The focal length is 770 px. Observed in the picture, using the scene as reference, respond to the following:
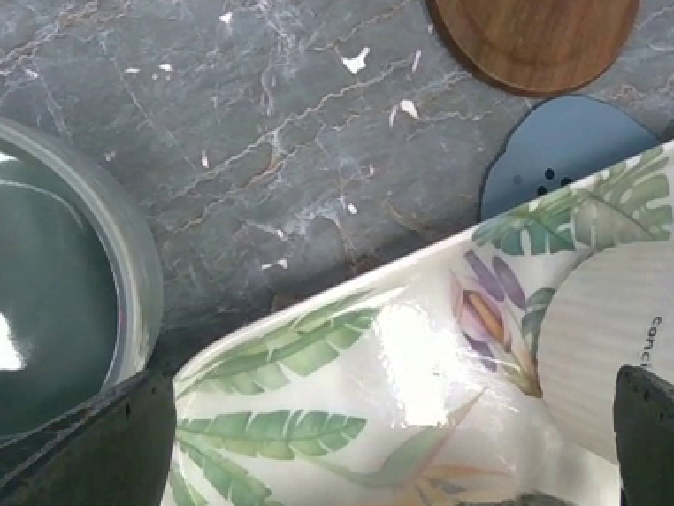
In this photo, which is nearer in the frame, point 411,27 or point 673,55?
point 411,27

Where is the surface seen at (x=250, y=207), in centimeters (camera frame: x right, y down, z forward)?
(-2.9, -1.5, 26.7)

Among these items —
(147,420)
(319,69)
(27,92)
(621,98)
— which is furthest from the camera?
(621,98)

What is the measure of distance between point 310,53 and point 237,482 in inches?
5.93

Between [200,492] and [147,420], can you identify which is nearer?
[147,420]

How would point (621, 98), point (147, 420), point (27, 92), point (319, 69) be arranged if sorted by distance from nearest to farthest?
point (147, 420), point (27, 92), point (319, 69), point (621, 98)

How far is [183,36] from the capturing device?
0.260m

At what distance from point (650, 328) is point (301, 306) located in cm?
10.9

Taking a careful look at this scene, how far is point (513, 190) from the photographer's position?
28.8cm

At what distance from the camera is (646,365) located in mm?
213

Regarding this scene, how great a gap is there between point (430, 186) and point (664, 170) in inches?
3.92

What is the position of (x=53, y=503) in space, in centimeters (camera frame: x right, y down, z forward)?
(-3.6, 3.2, 10.0)

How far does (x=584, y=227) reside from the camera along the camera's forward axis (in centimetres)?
29.3

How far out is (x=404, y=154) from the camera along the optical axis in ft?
0.918

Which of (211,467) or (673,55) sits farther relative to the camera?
(673,55)

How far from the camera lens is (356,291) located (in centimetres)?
26.2

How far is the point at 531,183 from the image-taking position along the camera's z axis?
0.950 ft

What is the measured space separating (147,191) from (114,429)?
149mm

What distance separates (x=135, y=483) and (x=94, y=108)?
158 millimetres

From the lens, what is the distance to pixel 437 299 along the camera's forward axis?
11.01 inches

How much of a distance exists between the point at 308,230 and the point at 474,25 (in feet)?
0.315

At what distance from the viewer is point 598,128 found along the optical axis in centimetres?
29.6

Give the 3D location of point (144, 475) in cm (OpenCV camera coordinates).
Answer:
(-3.3, 3.8, 13.3)
